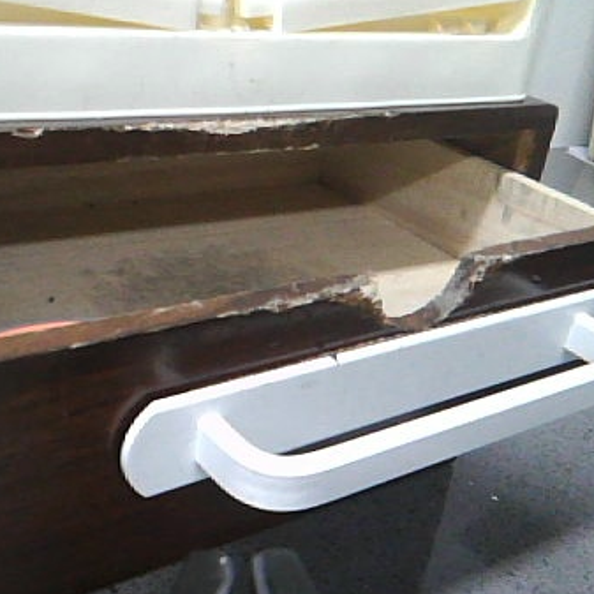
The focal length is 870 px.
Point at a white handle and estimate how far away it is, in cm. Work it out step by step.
Position in the image: (348, 388)
Edges: (363, 348), (397, 476)
Size in the image = √((397 - 363)² + (476 - 348)²) = 132 px
Real size ≈ 3.9 cm
Distance from the camera = focal length × real size / size in the image = 870 × 3.9 / 132 = 25.7 cm
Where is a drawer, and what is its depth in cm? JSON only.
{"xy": [0, 321], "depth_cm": 33.1}
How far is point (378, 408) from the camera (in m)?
0.26
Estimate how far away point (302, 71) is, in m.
0.33
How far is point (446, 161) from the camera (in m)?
0.44
